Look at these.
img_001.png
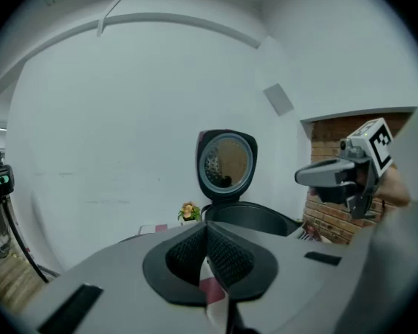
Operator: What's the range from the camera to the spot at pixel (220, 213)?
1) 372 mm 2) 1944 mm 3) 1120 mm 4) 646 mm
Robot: 1
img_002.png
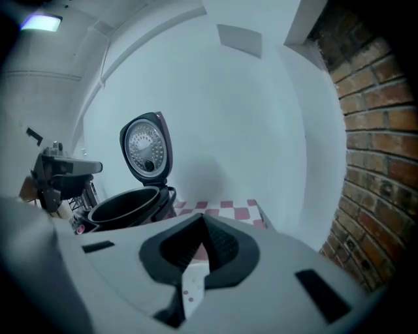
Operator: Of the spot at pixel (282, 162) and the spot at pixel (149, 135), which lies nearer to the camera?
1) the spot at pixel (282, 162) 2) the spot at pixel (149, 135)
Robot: 2
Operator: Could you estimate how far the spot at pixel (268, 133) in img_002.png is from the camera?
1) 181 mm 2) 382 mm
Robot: 2
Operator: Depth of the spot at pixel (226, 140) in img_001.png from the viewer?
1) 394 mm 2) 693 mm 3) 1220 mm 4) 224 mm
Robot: 1
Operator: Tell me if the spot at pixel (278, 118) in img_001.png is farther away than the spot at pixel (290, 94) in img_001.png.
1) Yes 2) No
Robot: 1
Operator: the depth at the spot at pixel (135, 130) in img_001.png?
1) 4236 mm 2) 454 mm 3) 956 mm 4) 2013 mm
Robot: 2
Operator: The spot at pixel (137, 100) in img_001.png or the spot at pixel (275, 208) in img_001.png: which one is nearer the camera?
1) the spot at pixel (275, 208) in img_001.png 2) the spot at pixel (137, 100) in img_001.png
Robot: 2
